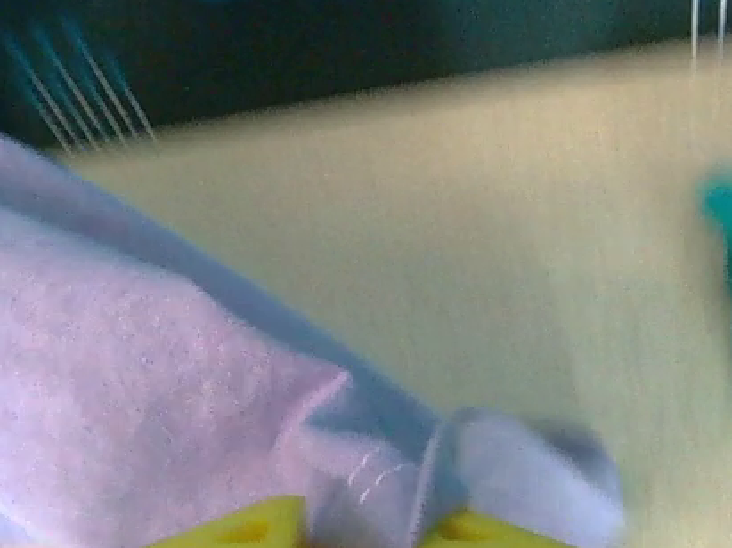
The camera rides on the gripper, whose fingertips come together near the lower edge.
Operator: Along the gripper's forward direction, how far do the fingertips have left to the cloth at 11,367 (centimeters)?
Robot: 4.3
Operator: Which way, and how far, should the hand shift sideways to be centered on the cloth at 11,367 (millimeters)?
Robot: left by 65
